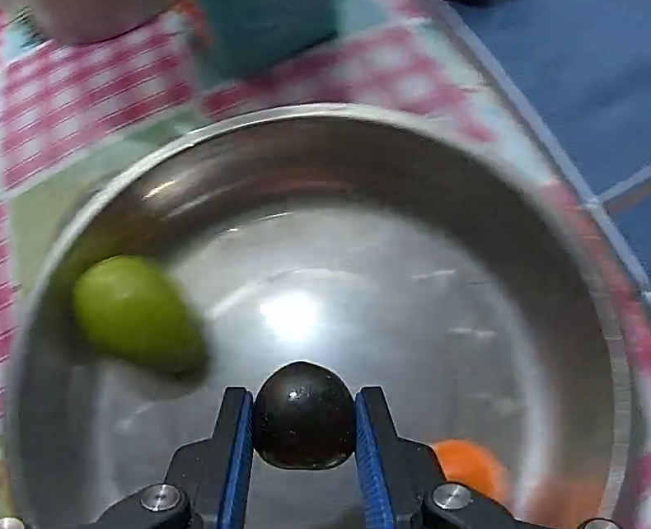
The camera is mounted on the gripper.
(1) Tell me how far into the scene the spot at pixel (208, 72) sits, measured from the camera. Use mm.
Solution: Approx. 258 millimetres.
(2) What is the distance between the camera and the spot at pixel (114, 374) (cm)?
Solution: Approx. 19.6 centimetres.
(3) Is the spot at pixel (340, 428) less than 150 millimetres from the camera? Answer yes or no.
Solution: Yes.
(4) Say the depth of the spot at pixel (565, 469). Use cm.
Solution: Approx. 15.7 centimetres.
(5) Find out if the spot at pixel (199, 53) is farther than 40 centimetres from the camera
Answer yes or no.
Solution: No.
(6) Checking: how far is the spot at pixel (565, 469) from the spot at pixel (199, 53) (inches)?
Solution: Approx. 10.8 inches.
